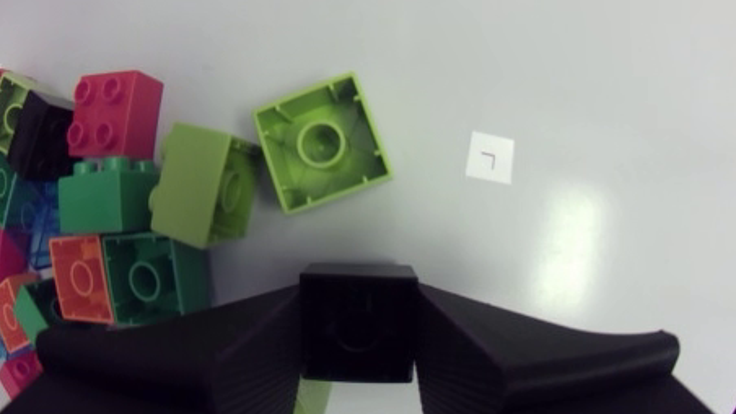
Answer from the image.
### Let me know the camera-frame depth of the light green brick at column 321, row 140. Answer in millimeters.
In camera coordinates, the light green brick at column 321, row 140 has a depth of 104 mm.

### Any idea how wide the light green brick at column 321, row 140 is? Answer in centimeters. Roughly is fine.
The light green brick at column 321, row 140 has a width of 3 cm.

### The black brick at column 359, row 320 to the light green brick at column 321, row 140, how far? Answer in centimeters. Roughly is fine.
The distance of the black brick at column 359, row 320 from the light green brick at column 321, row 140 is about 5 cm.

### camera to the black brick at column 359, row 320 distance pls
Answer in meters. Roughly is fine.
The camera is separated from the black brick at column 359, row 320 by 0.10 m.

